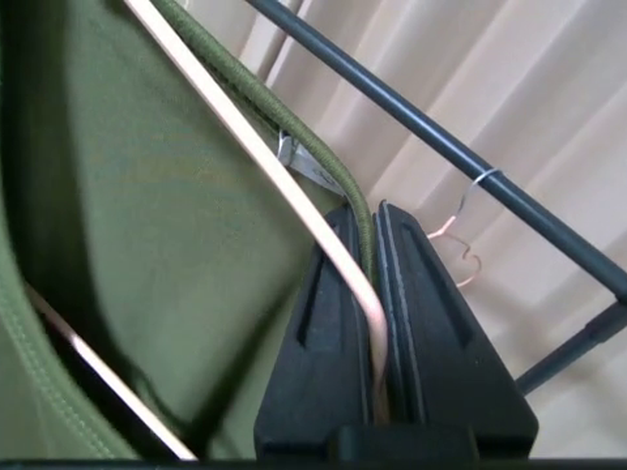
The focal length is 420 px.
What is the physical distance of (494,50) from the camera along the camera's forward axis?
0.515 metres

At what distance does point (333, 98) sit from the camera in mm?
643

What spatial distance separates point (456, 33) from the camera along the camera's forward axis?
52.7 cm

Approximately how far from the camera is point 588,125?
0.503m

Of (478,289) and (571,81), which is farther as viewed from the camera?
(478,289)

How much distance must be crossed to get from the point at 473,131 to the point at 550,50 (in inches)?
5.16

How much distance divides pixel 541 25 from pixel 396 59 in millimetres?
181

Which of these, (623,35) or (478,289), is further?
(478,289)

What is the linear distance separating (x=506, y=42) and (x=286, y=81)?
323 millimetres

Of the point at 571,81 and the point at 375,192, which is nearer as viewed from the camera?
the point at 571,81

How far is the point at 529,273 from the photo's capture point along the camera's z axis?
62.0 centimetres

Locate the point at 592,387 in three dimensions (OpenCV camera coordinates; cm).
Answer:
(44.7, 24.4, 64.7)

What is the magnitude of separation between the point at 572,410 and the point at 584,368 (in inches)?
3.59

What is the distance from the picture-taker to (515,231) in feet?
1.991

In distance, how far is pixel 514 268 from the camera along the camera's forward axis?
628 millimetres

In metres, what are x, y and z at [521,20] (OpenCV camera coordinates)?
(0.250, -0.257, 0.489)

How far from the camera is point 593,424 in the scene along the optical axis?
67.2 cm

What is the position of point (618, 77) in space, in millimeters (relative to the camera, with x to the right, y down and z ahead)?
(355, -183, 468)

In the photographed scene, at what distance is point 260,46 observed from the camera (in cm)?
66.2

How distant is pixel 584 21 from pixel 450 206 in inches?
11.18

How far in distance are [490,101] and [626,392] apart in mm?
499
